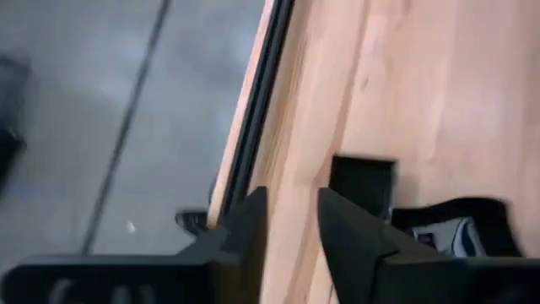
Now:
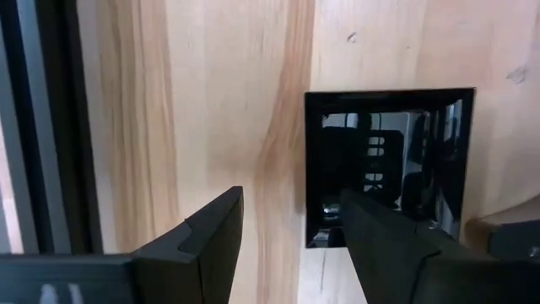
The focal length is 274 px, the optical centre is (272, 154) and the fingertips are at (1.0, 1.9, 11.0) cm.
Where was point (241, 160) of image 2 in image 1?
[305, 180]
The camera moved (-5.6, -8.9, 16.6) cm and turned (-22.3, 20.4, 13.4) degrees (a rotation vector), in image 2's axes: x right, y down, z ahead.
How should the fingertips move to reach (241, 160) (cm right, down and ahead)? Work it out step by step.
Match in image 1: (305, 180)
Lens distortion: small
With the camera's turn undone = (305, 180) rotated by (22.3, -20.4, -13.4) degrees = (197, 73)
Parallax in y = 73 - 160 = -87 px
Pixels from centre = 73 - 154 = -81 px
Depth = (focal length * move down - pixels from centre * move ahead) / parallax = (274 * (-8.9) - (-81) * 16.6) / (-87) = (-2438.6 - (-1344.6)) / (-87) = -1094 / (-87) = 12.6 cm
Right of the camera = (x - centre x) * depth / focal length = (241 - 272) * 12.6 / 274 = -1.4 cm
Down from the camera = (y - centre y) * depth / focal length = (160 - 154) * 12.6 / 274 = 0.3 cm
From the fingertips = (right, down, depth) - fingertips = (-1.4, 0.3, 12.6) - (1.0, 1.9, 11.0) = (-2.4, -1.6, 1.6) cm
Between the fingers? no
